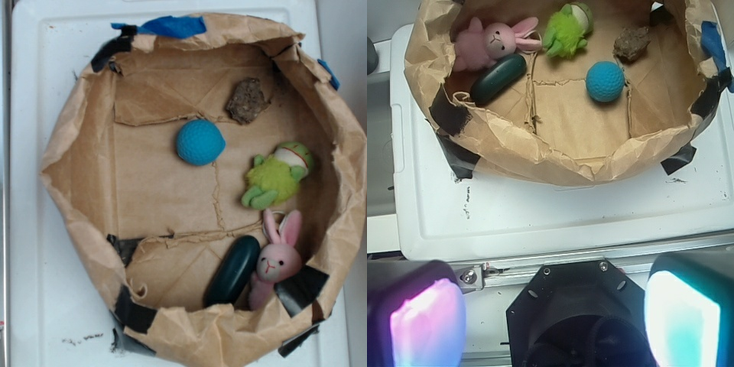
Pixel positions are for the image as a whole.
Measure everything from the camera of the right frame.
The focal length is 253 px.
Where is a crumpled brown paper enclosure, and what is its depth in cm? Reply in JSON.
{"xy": [543, 152], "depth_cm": 15.8}
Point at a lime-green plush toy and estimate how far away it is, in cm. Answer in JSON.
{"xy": [569, 29], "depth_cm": 25.6}
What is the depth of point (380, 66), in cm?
31.1
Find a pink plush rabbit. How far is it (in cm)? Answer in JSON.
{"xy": [487, 42], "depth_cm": 25.1}
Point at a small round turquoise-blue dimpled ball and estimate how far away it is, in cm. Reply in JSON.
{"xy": [605, 82], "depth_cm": 24.3}
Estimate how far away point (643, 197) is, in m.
0.275
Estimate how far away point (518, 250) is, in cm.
27.4
